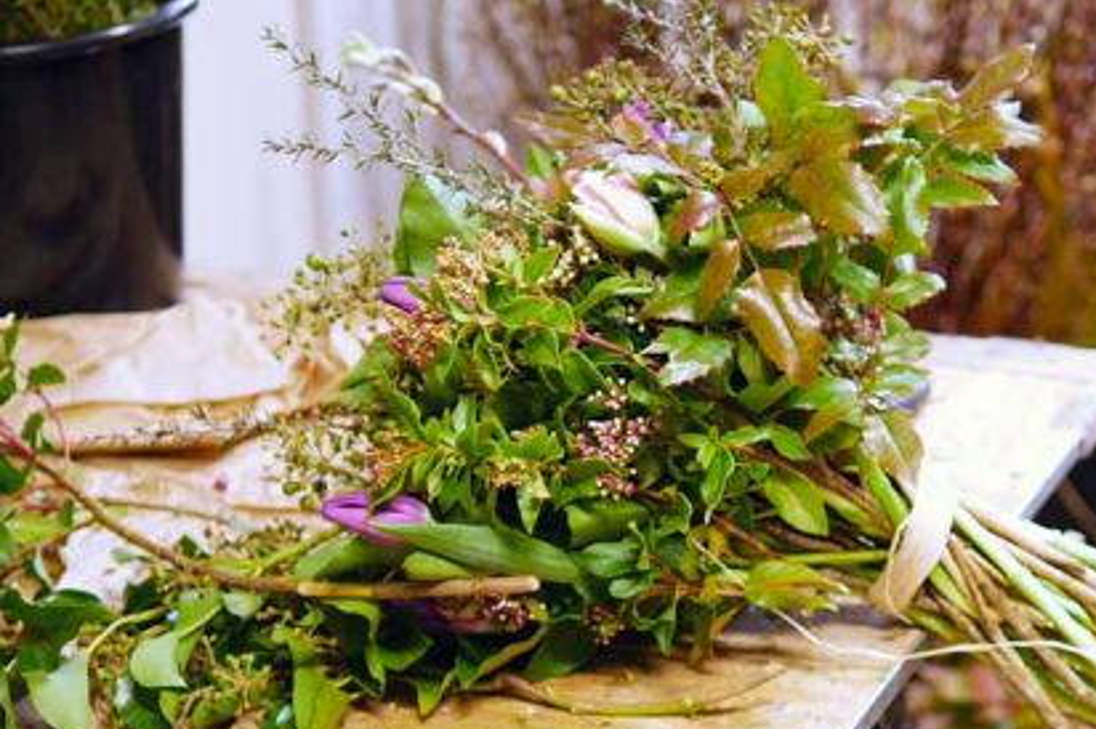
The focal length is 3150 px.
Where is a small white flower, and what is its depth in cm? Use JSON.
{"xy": [615, 214], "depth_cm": 145.7}
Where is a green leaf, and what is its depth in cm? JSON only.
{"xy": [490, 549], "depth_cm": 143.1}
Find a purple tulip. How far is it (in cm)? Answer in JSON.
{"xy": [368, 520], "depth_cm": 142.9}
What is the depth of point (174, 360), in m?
1.76
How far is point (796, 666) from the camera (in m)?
1.50
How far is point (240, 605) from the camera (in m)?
1.46
